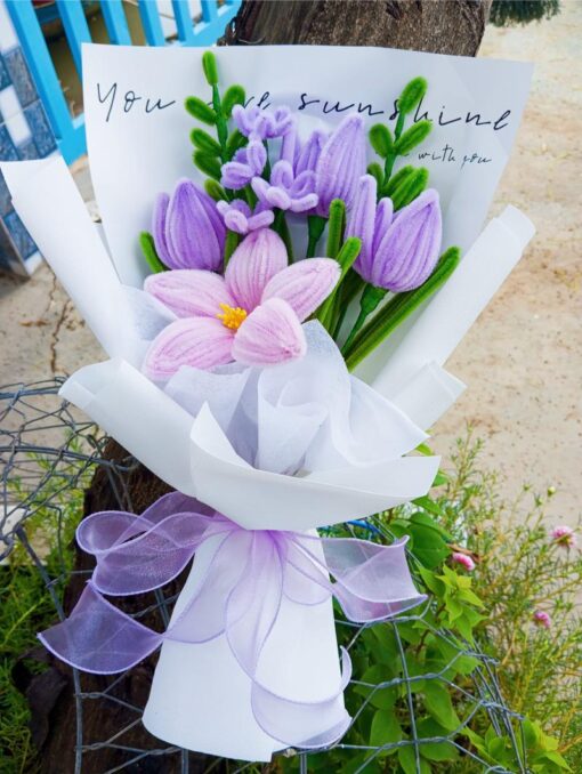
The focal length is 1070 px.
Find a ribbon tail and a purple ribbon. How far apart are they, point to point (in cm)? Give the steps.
Ribbon tail: at (99, 637), depth ≈ 60.0 cm
Purple ribbon: at (241, 591), depth ≈ 57.4 cm
Gap across the image ≈ 8.6 cm
Depth gap = 60.0 - 57.4 = 2.6 cm
Distance = √(gap across the image² + depth gap²) = √(8.6² + 2.6²) = 9.0 cm
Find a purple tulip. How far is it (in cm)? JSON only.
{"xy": [396, 239], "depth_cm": 54.2}
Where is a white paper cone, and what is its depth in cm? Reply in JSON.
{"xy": [223, 685], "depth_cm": 58.3}
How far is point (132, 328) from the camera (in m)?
0.550
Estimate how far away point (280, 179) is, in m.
0.544
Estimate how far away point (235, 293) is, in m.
0.560
